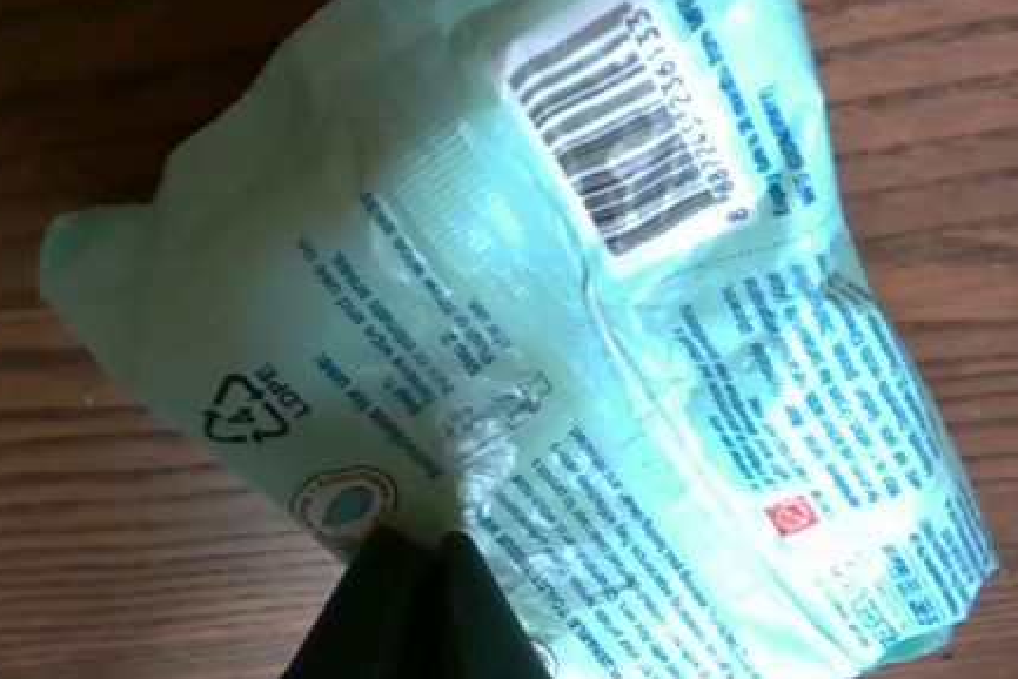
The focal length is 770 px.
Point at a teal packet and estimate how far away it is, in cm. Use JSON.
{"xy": [476, 292], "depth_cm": 7.6}
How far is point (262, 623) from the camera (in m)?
0.135
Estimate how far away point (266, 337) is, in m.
0.075
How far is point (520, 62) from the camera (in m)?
0.068
